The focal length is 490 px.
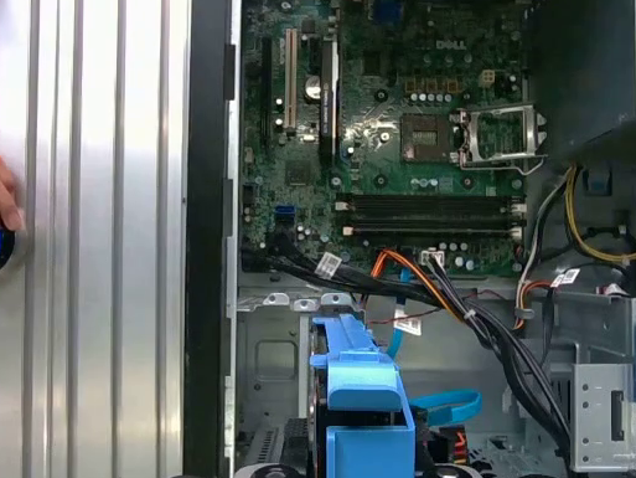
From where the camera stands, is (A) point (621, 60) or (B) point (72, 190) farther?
(B) point (72, 190)

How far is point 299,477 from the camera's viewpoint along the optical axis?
111 mm

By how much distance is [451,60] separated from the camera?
0.425 meters

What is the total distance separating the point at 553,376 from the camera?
418 mm

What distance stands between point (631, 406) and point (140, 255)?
0.386m

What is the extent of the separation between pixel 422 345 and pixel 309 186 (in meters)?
0.172

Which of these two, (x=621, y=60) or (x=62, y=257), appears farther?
(x=62, y=257)

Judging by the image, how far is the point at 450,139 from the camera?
0.428 m

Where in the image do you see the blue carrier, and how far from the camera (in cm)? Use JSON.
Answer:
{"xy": [361, 432], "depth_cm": 11.4}

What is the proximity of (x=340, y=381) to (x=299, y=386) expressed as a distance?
0.996 feet

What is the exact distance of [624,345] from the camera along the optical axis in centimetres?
28.2

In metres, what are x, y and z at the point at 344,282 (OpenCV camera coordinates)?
(0.019, 0.032, 0.357)

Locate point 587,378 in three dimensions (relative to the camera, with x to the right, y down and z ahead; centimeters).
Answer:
(15.2, 7.8, 27.2)

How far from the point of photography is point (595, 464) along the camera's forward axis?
10.62 inches

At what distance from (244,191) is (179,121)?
0.099 metres

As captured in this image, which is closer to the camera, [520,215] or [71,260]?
[520,215]

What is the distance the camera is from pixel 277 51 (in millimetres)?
433

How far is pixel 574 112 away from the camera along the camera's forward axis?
0.358m
